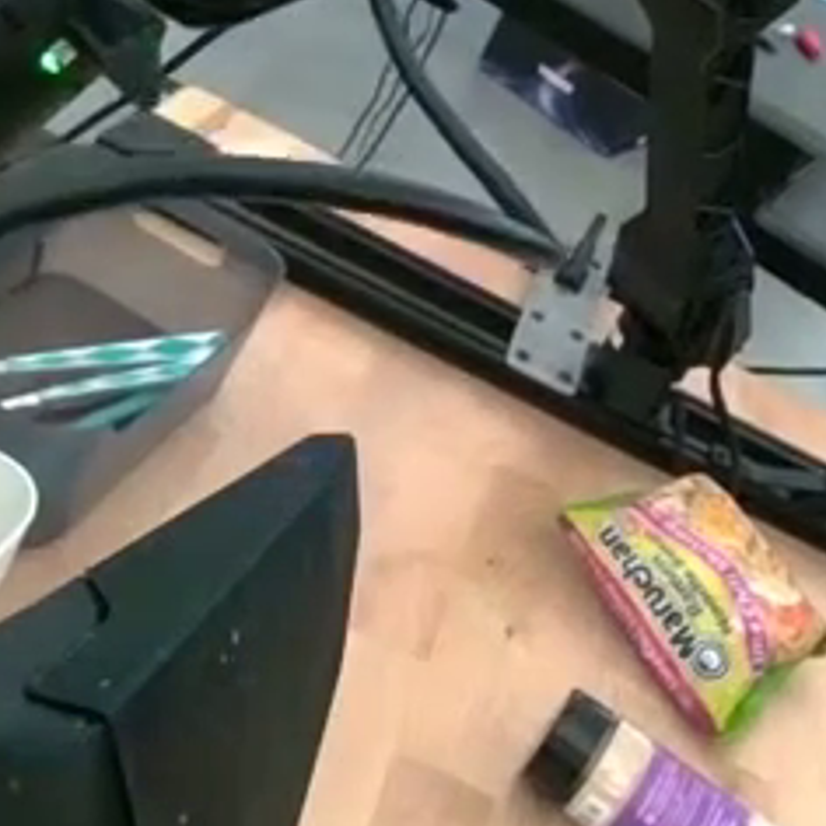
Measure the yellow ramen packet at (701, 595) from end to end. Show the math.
Actual span ≈ 12.5 cm
Opposite edges: (628, 495), (770, 690)
Span in pixels = √((770 - 628)² + (690 - 495)²) = 241 px
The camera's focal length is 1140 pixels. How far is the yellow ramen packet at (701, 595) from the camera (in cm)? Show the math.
Distance from the camera = focal length · actual span / span in pixels = 1140 · 12.5 / 241 = 59.1 cm
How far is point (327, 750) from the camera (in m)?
0.472
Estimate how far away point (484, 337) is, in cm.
75.0
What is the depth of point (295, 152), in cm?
86.6
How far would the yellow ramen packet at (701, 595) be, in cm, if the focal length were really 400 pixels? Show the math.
Distance from the camera = focal length · actual span / span in pixels = 400 · 12.5 / 241 = 20.7 cm
